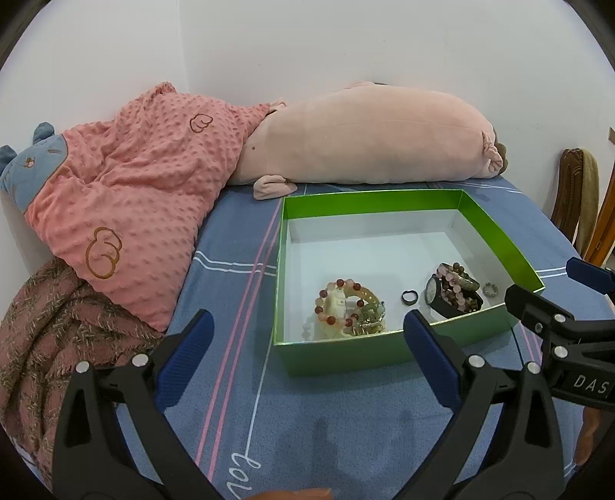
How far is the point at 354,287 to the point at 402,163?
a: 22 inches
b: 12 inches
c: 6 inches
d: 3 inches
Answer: b: 12 inches
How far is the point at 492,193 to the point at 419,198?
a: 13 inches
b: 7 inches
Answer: a: 13 inches
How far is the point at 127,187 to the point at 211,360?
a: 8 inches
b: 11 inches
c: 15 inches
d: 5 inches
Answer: b: 11 inches
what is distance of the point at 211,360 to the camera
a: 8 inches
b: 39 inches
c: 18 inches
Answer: a: 8 inches
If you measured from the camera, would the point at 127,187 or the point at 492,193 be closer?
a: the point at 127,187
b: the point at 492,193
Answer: a: the point at 127,187
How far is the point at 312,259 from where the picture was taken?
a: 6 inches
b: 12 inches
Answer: b: 12 inches
